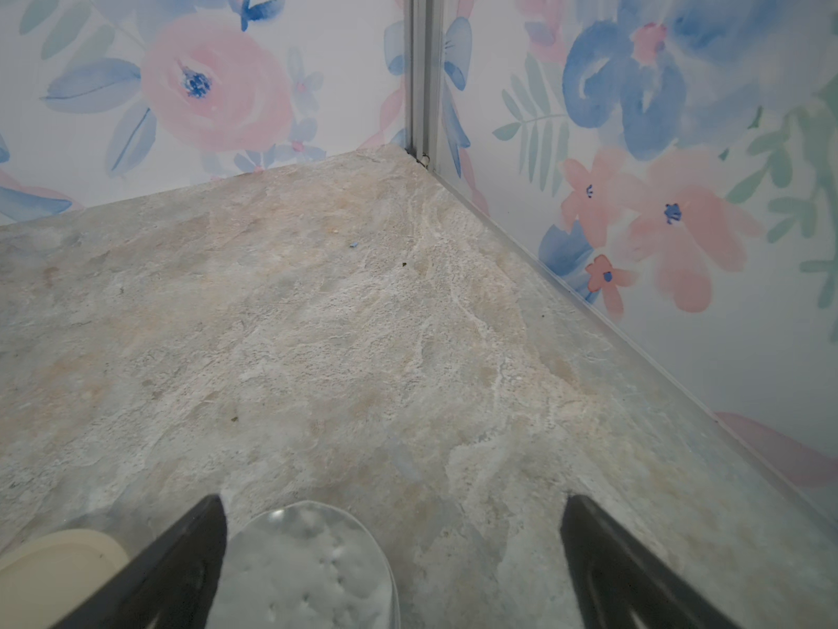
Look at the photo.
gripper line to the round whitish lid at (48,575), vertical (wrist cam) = Down by 6.3 centimetres
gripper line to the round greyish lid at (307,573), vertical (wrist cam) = Down by 7.5 centimetres
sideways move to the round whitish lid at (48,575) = Left by 14.3 centimetres
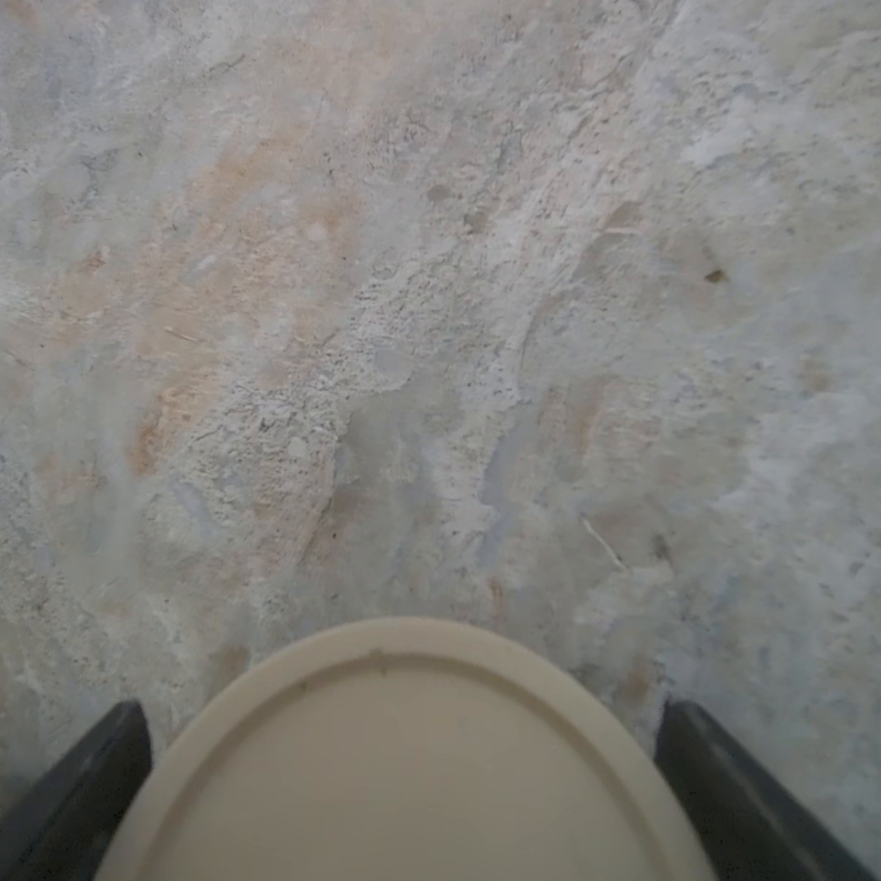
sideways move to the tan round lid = Left by 0.2 centimetres
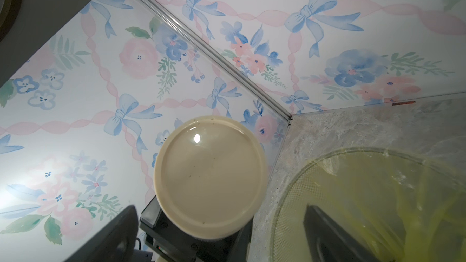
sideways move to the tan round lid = Left by 1.1 centimetres
